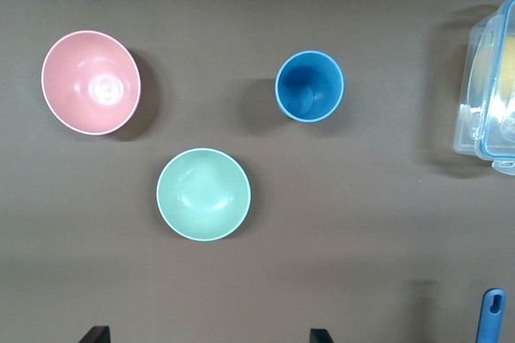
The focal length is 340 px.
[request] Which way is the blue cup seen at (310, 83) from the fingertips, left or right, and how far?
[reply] 0.120 metres right, approximately.
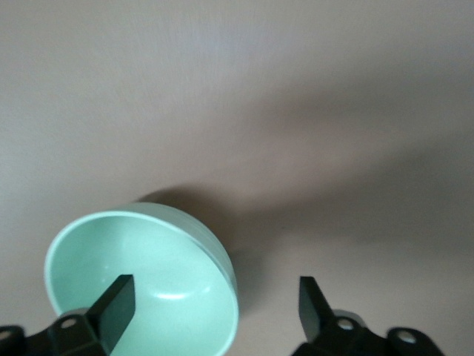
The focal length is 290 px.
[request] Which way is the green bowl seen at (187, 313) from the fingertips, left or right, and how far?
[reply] 0.030 metres left, approximately.
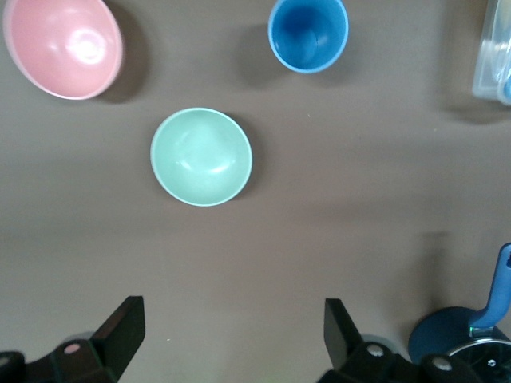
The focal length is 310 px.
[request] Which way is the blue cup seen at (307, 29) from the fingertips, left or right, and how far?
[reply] 0.079 metres right, approximately.
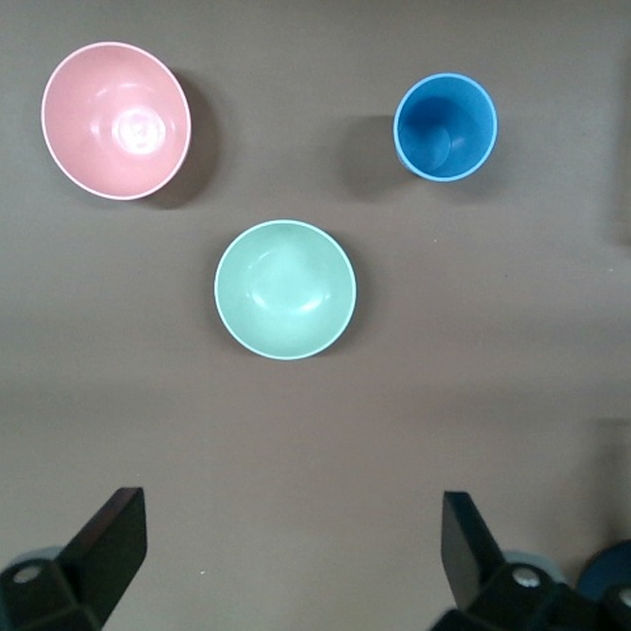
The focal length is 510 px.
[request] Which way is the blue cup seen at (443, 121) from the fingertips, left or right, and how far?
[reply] 0.120 metres right, approximately.
